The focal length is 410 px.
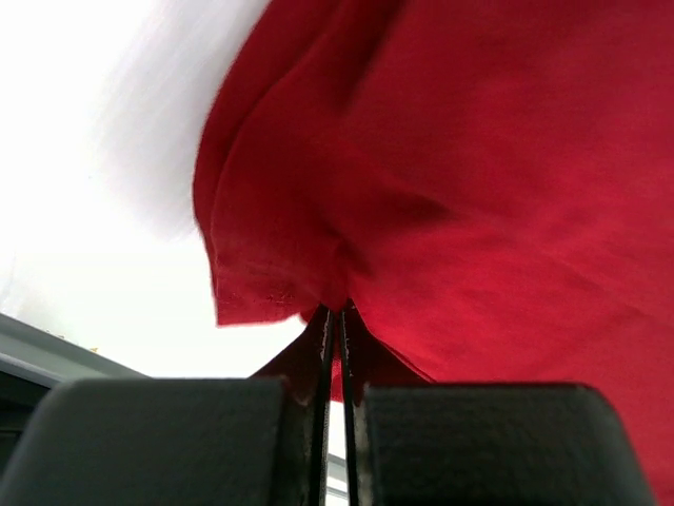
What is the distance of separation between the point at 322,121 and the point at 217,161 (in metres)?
0.034

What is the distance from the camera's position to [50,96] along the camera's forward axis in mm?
108

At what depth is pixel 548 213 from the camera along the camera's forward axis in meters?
0.135

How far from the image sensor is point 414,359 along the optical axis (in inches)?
7.53

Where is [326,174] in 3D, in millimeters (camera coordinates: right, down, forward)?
(-4, -25, 127)

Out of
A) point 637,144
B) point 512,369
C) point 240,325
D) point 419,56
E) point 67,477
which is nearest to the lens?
point 67,477

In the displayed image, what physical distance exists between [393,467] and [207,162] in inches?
4.34

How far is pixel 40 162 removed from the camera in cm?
11.9

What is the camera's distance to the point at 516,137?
11.7 cm

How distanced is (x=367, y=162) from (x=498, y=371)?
0.436 ft

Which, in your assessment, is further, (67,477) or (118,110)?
(118,110)

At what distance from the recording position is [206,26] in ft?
0.329

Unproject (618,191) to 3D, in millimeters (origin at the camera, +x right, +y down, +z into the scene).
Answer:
(91, -21, 133)

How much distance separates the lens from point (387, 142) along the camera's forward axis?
0.381 ft

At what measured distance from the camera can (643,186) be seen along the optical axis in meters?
0.132

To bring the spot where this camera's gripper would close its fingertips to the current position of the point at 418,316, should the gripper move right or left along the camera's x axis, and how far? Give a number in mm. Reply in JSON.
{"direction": "right", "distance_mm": 34}

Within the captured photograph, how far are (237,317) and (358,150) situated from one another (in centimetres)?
8.2

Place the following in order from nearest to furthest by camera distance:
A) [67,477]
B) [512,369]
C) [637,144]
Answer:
[67,477] < [637,144] < [512,369]

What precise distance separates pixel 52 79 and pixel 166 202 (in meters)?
0.043

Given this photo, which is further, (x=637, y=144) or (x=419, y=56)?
(x=637, y=144)

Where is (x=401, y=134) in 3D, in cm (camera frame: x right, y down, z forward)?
(1.7, -3.4, 11.4)

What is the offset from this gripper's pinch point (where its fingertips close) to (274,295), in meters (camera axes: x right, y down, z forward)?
(-0.022, -0.003, 0.002)

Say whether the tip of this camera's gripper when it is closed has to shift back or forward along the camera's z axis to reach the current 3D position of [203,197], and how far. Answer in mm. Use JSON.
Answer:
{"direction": "back", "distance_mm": 20}

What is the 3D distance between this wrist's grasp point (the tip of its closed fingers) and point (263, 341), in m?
0.043

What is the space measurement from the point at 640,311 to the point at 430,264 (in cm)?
10.0

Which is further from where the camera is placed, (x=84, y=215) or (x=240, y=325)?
(x=240, y=325)

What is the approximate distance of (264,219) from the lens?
0.131 m
